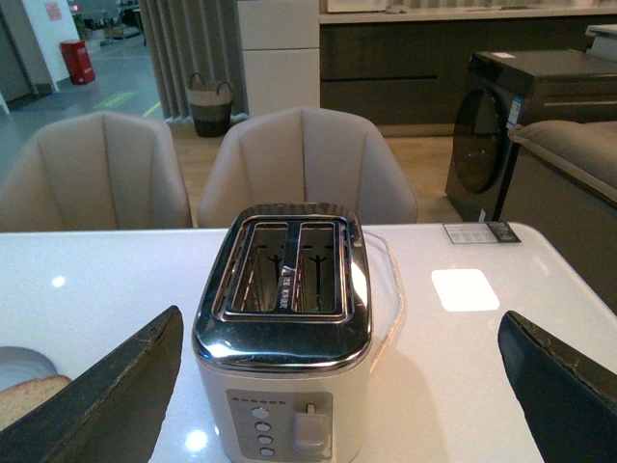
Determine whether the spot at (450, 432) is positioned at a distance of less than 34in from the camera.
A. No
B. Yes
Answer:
B. Yes
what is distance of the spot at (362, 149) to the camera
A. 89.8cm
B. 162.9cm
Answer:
A. 89.8cm
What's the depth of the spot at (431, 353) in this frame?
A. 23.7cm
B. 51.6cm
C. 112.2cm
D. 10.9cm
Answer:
B. 51.6cm
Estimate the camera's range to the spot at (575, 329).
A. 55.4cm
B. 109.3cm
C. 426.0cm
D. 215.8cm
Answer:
A. 55.4cm
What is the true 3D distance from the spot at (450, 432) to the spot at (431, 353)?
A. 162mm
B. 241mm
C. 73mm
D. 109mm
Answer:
D. 109mm
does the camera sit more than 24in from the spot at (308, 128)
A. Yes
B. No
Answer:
A. Yes
